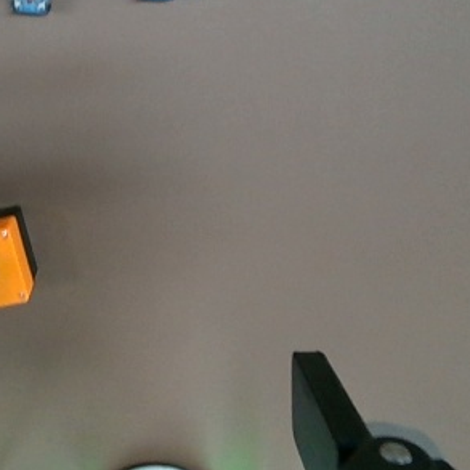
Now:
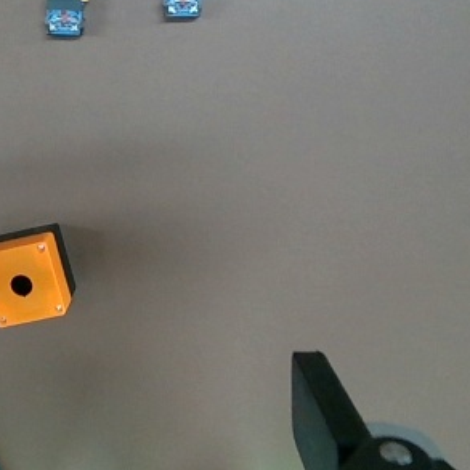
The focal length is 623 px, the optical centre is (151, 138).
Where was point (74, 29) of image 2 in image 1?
[41, 6]
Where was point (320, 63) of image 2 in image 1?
[294, 50]
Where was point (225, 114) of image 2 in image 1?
[196, 99]
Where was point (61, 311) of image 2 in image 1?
[24, 298]
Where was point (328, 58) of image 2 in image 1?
[302, 46]
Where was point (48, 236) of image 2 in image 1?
[11, 222]
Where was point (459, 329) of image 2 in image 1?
[410, 310]
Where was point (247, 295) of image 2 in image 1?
[210, 278]
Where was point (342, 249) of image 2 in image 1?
[305, 235]
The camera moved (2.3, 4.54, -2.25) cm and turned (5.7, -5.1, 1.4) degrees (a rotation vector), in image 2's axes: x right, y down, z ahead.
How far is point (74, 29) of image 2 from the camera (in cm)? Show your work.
In image 1: (41, 6)
Lens distortion: small
Corrected for the turn = (41, 6) rotated by (-5.7, 5.1, -1.4) degrees = (96, 73)
Disparity in y = 73 − 29 = 44 px
Pixels from centre = 73 − 138 = -65 px
Depth = (focal length × move down − pixels from centre × move ahead) ÷ disparity = (623 × 4.54 − (-65) × (-2.25)) ÷ 44 = (2828.42 − 146.25) ÷ 44 = 2682.17 ÷ 44 = 61.0 cm
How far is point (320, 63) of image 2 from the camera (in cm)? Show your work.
In image 1: (294, 50)
Lens distortion: small
Corrected for the turn = (294, 50) rotated by (-5.7, 5.1, -1.4) degrees = (351, 107)
Disparity in y = 107 − 63 = 44 px
Pixels from centre = 107 − 138 = -31 px
Depth = (focal length × move down − pixels from centre × move ahead) ÷ disparity = (623 × 4.54 − (-31) × (-2.25)) ÷ 44 = (2828.42 − 69.75) ÷ 44 = 2758.67 ÷ 44 = 62.7 cm
